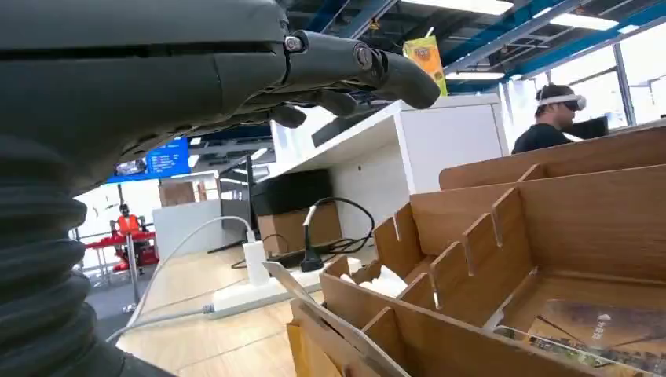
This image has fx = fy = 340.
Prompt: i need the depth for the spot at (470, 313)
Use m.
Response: about 0.156 meters

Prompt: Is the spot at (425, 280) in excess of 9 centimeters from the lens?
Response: yes

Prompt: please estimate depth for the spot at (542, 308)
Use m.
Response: about 0.147 meters

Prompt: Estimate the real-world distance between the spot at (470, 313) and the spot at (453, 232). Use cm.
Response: about 6.8 centimeters

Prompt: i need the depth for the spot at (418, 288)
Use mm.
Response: about 145 millimeters

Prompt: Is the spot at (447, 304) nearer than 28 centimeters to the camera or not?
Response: yes

